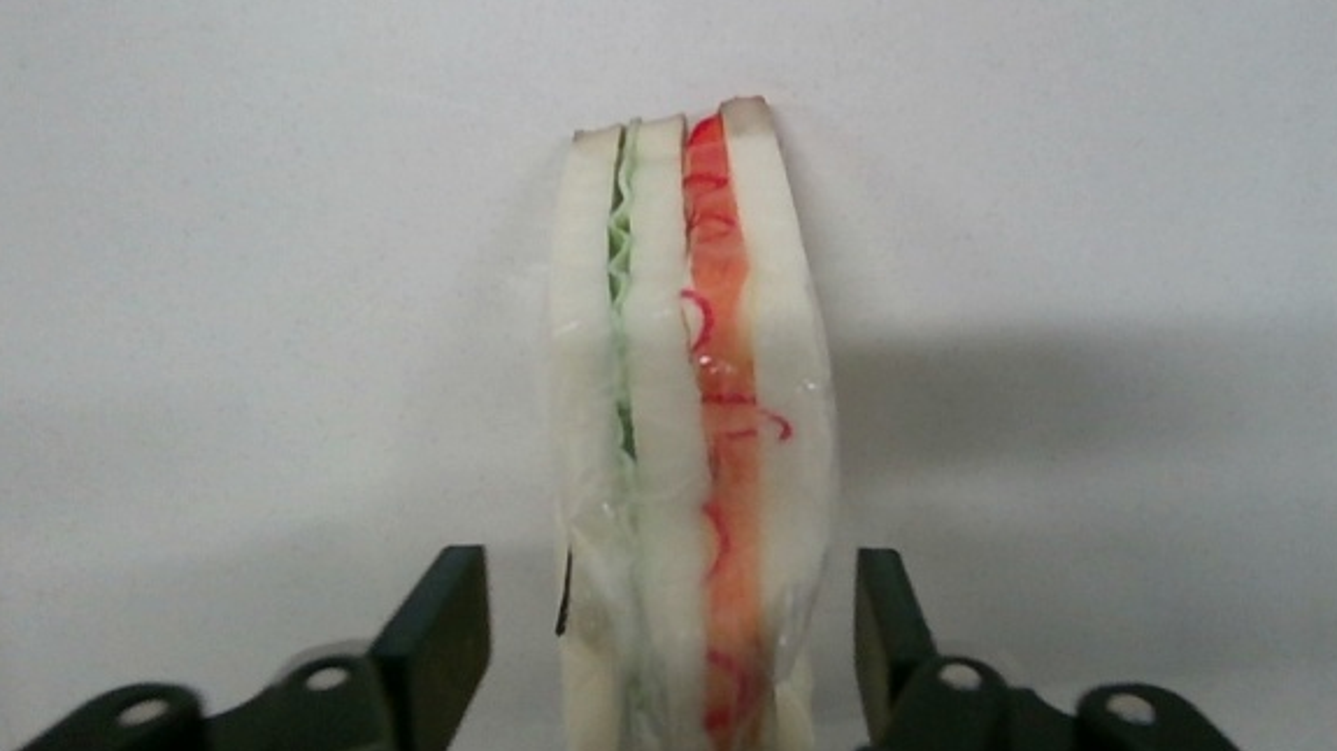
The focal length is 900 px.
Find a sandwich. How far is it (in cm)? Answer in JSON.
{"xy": [689, 468], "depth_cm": 15.3}
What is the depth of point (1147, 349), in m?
0.219
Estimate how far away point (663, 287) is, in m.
0.168
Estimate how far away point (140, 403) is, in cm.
22.2
